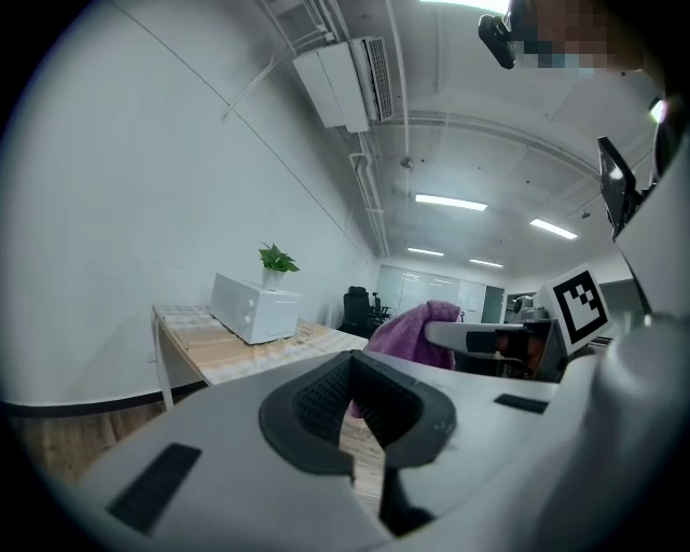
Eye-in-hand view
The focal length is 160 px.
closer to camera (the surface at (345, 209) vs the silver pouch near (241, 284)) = no silver pouch in this image
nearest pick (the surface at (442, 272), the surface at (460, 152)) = the surface at (460, 152)
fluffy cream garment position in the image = not visible
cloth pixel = (411, 329)
